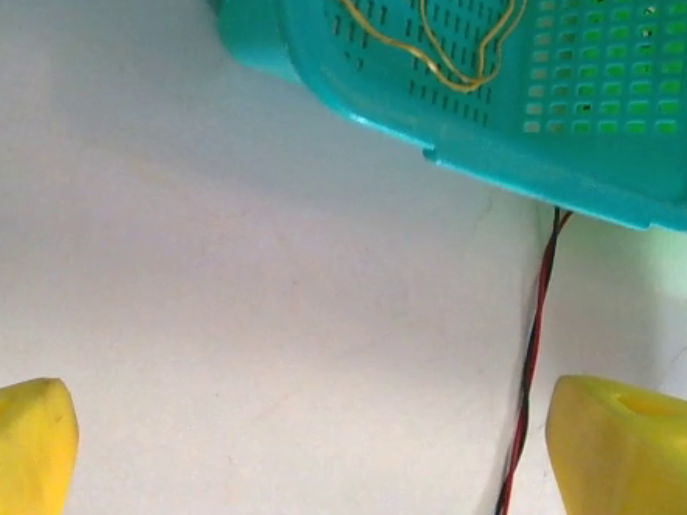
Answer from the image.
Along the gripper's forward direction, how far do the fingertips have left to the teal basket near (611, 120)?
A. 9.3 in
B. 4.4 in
A
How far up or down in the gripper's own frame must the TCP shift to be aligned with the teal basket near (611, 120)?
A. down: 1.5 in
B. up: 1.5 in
A
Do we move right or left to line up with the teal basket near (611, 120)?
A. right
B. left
A
